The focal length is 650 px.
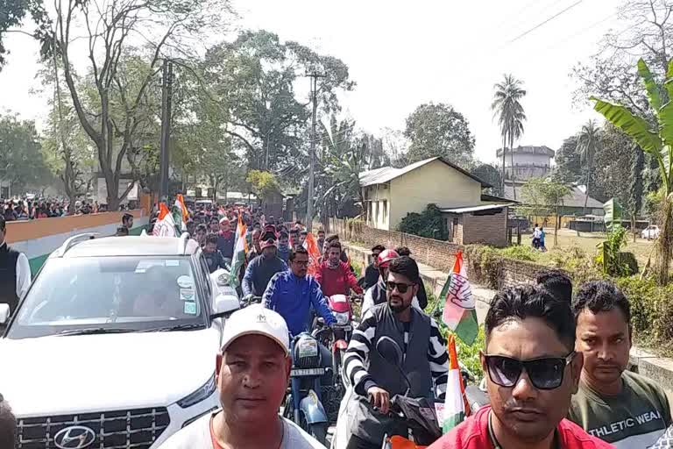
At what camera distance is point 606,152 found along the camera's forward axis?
49.1m

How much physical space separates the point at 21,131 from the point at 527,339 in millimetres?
81821

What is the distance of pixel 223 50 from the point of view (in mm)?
42531

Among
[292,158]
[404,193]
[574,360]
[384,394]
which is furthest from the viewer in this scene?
[292,158]

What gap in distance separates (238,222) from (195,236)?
3.38 m

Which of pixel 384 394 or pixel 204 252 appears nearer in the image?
pixel 384 394

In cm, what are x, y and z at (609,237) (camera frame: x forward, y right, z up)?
(1230, 514, -24)

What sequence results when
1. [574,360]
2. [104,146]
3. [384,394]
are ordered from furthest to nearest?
[104,146] → [384,394] → [574,360]

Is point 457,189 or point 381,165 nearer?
point 457,189

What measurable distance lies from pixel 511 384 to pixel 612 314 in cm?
105

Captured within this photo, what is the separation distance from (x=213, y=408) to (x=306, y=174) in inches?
2052

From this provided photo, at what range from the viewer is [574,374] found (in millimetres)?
2020

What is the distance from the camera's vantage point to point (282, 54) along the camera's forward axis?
2704 inches

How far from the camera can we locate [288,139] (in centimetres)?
6894

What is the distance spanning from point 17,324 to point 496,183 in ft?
251

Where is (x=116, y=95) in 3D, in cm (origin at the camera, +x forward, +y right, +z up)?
(3569, -1198, 705)

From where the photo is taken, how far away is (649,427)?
8.78ft

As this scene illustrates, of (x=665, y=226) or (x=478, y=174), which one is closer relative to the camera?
(x=665, y=226)

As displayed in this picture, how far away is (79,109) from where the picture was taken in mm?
28016

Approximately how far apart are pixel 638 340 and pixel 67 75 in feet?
82.1

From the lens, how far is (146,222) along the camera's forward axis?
40.7 m

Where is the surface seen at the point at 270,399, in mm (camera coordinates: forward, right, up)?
(2383, -241, -637)

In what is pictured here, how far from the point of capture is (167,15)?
1168 inches
